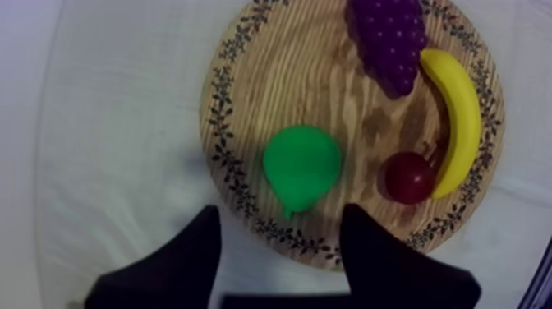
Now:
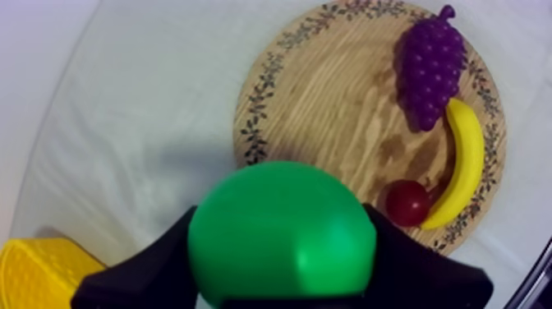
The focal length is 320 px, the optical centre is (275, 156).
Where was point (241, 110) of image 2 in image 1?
[205, 137]
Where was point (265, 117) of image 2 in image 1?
[232, 135]
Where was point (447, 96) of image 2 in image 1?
[416, 50]
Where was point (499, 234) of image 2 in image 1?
[519, 176]
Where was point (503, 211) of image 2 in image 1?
[517, 150]
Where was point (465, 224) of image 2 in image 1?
[480, 178]
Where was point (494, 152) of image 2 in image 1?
[488, 91]
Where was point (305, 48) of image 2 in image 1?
[250, 50]
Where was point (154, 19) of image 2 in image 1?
[97, 72]
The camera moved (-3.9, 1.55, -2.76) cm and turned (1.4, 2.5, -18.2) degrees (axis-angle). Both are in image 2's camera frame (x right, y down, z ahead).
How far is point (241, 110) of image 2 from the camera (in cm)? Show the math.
Match in image 1: (205, 137)
Lens distortion: small
Corrected for the turn = (205, 137) rotated by (-1.4, -2.5, 18.2) degrees = (199, 121)
Shift in x = 199 - 241 = -42 px
Pixels from centre = 199 - 275 = -76 px
Depth = (focal length · move right - pixels from centre · move ahead) / shift = (320 · (-3.9) - (-76) · (-2.76)) / (-42) = (-1248 - 209.76) / (-42) = -1457.76 / (-42) = 34.7 cm
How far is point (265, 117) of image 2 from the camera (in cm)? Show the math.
Match in image 1: (232, 135)
Lens distortion: small
Corrected for the turn = (232, 135) rotated by (-1.4, -2.5, 18.2) degrees = (226, 128)
Shift in x = 226 - 265 = -39 px
Pixels from centre = 226 - 275 = -49 px
Depth = (focal length · move right - pixels from centre · move ahead) / shift = (320 · (-3.9) - (-49) · (-2.76)) / (-39) = (-1248 - 135.24) / (-39) = -1383.24 / (-39) = 35.5 cm
